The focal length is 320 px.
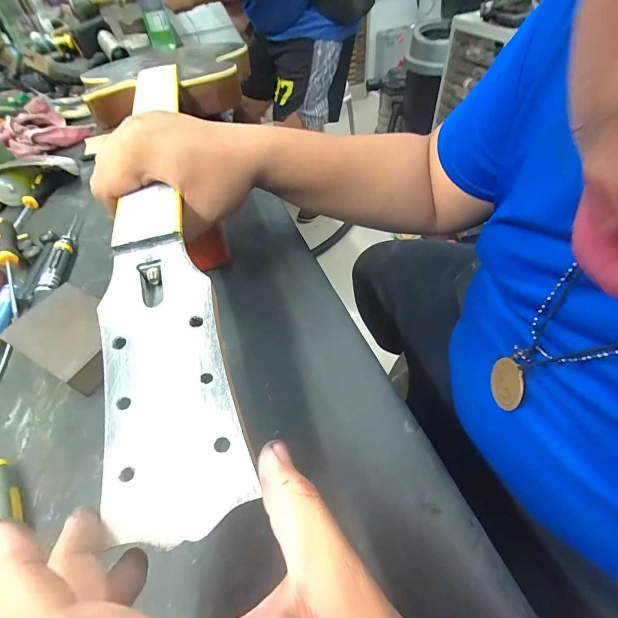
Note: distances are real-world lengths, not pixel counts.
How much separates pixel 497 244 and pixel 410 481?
20.4 cm

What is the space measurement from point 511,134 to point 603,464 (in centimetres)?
23.5

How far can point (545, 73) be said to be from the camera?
8.56 inches

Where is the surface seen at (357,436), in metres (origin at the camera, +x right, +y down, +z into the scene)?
(0.035, 0.091, 0.230)

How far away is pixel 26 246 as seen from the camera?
36.7cm

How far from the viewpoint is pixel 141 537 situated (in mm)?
144

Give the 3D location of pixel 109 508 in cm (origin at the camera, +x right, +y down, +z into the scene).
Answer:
(-9.2, 9.2, 14.9)

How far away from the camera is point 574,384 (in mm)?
209

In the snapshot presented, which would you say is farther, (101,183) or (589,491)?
(101,183)

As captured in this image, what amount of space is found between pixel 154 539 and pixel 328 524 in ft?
0.26

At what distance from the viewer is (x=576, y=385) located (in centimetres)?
20.7

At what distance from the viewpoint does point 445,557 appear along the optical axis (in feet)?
0.59

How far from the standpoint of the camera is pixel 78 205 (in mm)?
439

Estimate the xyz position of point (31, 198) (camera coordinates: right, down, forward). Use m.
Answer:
(-0.370, -0.147, 0.429)

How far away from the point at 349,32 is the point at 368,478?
1.55 m

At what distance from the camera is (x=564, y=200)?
206 millimetres

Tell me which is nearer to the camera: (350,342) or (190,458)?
(190,458)

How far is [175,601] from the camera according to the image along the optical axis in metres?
0.18

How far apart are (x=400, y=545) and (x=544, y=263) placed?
20.7 centimetres

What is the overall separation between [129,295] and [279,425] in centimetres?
13.4

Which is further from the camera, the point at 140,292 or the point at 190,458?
the point at 140,292

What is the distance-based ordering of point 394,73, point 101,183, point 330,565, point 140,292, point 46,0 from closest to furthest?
point 330,565, point 140,292, point 101,183, point 46,0, point 394,73

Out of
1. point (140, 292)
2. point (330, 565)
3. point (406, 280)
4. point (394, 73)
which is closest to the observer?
point (330, 565)
